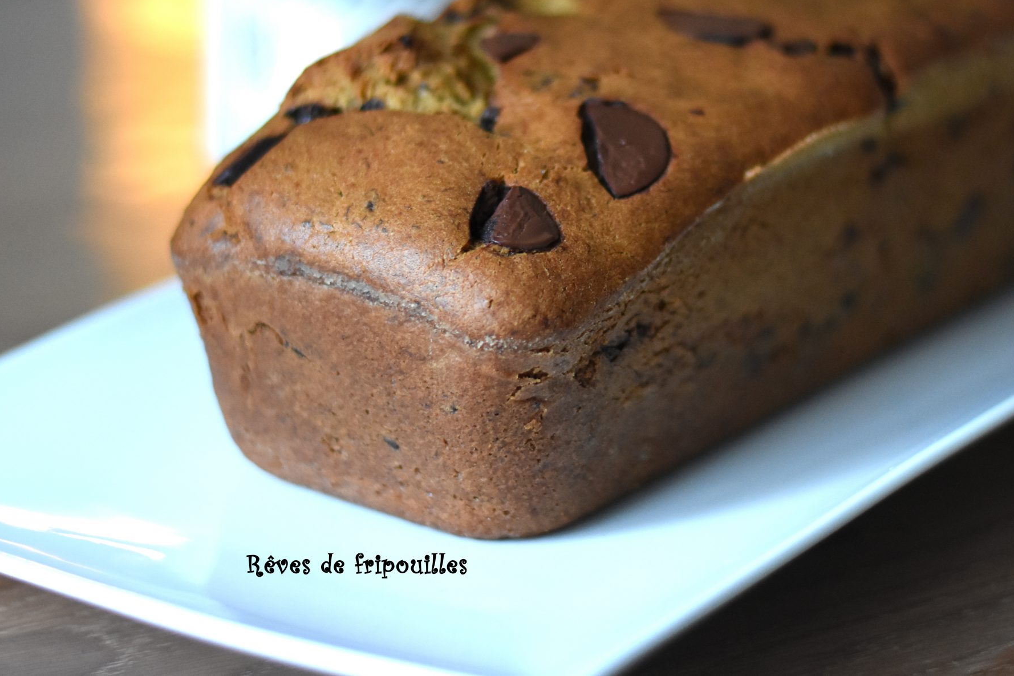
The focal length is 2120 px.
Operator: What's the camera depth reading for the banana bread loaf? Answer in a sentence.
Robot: The banana bread loaf lies at roughly 41.8 centimeters from the camera.
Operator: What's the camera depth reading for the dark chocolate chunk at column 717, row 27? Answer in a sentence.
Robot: The dark chocolate chunk at column 717, row 27 lies at roughly 46.1 centimeters from the camera.
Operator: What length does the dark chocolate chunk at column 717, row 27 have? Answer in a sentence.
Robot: Measured end to end, the dark chocolate chunk at column 717, row 27 is approximately 2.5 centimeters.
